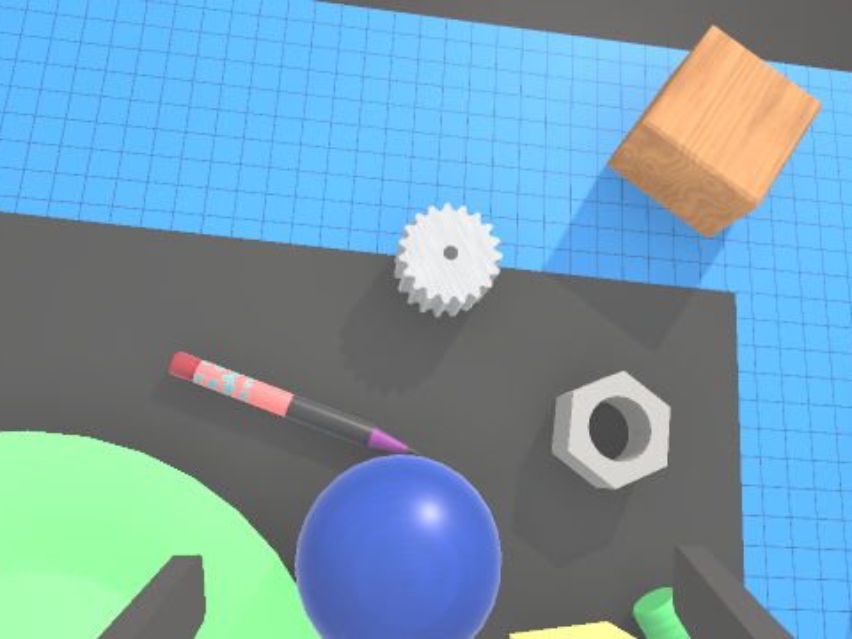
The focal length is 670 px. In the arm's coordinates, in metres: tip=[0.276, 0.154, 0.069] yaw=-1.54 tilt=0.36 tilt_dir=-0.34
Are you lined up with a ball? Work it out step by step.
Ball: at (398, 554)
Going straight down, the gripper lands at: (407, 542)
Offset right in the picture ≈ -0.003 m
Offset up in the picture ≈ -0.003 m
Picture right, in the arm's axes = (cos(yaw), sin(yaw)) = (cos(-1.54), sin(-1.54)) = (0.031, -1.000)
Picture up, in the arm's axes = (-sin(yaw), cos(yaw)) = (1.000, 0.031)
Move = offset right * picture right + offset up * picture up = -0.003 * (0.031, -1.000) + (-0.003) * (1.000, 0.031) = (-0.003, 0.003) m
Goal = tip + move = (0.276, 0.154) + (-0.003, 0.003) = (0.273, 0.157) m
Distance to move = sqrt((-0.003)^2 + 0.003^2) = 0.004 m
Lined up (within 0.02 m)? 0.004 < 0.02, so yes
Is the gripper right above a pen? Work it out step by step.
Pen: at (283, 403)
Going straight down, the gripper lands at: (407, 542)
Offset right in the picture ≈ -0.041 m
Offset up in the picture ≈ 0.044 m
Picture right, in the arm's axes = (cos(yaw), sin(yaw)) = (cos(-1.54), sin(-1.54)) = (0.031, -1.000)
Picture up, in the arm's axes = (-sin(yaw), cos(yaw)) = (1.000, 0.031)
Move = offset right * picture right + offset up * picture up = -0.041 * (0.031, -1.000) + 0.044 * (1.000, 0.031) = (0.043, 0.042) m
Goal = tip + move = (0.276, 0.154) + (0.043, 0.042) = (0.319, 0.196) m
Distance to move = sqrt(0.043^2 + 0.042^2) = 0.060 m
Lined up (within 0.02 m)? 0.060 >= 0.02, so no
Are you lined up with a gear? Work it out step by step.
Gear: at (446, 274)
Going straight down, the gripper lands at: (407, 542)
Offset right in the picture ≈ 0.020 m
Offset up in the picture ≈ 0.091 m
Picture right, in the arm's axes = (cos(yaw), sin(yaw)) = (cos(-1.54), sin(-1.54)) = (0.031, -1.000)
Picture up, in the arm's axes = (-sin(yaw), cos(yaw)) = (1.000, 0.031)
Move = offset right * picture right + offset up * picture up = 0.020 * (0.031, -1.000) + 0.091 * (1.000, 0.031) = (0.092, -0.017) m
Goal = tip + move = (0.276, 0.154) + (0.092, -0.017) = (0.368, 0.137) m
Distance to move = sqrt(0.092^2 + (-0.017)^2) = 0.094 m
Lined up (within 0.02 m)? 0.094 >= 0.02, so no
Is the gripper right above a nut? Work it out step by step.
Nut: at (638, 419)
Going straight down, the gripper lands at: (407, 542)
Offset right in the picture ≈ 0.096 m
Offset up in the picture ≈ 0.037 m
Picture right, in the arm's axes = (cos(yaw), sin(yaw)) = (cos(-1.54), sin(-1.54)) = (0.031, -1.000)
Picture up, in the arm's axes = (-sin(yaw), cos(yaw)) = (1.000, 0.031)
Move = offset right * picture right + offset up * picture up = 0.096 * (0.031, -1.000) + 0.037 * (1.000, 0.031) = (0.040, -0.095) m
Goal = tip + move = (0.276, 0.154) + (0.040, -0.095) = (0.316, 0.059) m
Distance to move = sqrt(0.040^2 + (-0.095)^2) = 0.103 m
Lined up (within 0.02 m)? 0.103 >= 0.02, so no
